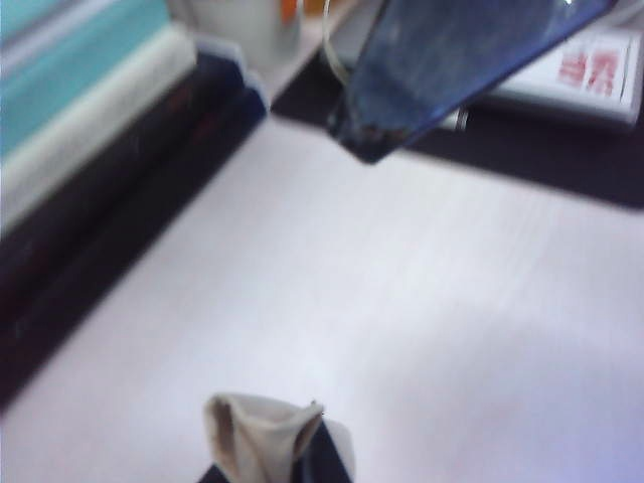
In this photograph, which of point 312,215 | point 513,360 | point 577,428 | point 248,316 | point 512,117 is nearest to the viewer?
point 577,428

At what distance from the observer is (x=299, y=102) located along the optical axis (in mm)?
353

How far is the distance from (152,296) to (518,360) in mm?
196

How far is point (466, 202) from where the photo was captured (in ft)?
0.927

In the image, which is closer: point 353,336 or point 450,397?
point 450,397

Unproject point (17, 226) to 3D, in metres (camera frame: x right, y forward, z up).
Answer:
(-0.159, 0.233, 0.008)

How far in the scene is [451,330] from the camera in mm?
231

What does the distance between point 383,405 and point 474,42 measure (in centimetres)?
17.0

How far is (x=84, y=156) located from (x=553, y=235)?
27.0cm

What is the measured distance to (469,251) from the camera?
26.0 cm

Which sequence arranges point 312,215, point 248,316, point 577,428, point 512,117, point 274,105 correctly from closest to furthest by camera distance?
point 577,428 < point 248,316 < point 312,215 < point 512,117 < point 274,105

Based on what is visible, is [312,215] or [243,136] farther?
[243,136]

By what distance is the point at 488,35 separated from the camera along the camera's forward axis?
0.083 metres

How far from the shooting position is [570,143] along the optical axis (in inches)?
11.97

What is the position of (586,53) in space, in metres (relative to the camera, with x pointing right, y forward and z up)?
(0.183, 0.329, 0.136)

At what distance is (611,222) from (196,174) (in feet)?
0.834

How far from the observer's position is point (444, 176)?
0.298 metres

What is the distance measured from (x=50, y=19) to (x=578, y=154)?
1.068ft

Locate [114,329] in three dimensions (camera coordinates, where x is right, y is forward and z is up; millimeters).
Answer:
(-117, 247, -47)

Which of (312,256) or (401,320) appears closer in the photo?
(401,320)

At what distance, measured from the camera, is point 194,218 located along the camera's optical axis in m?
0.293

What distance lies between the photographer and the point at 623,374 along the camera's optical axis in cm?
21.1

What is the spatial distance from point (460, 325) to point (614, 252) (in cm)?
9.9
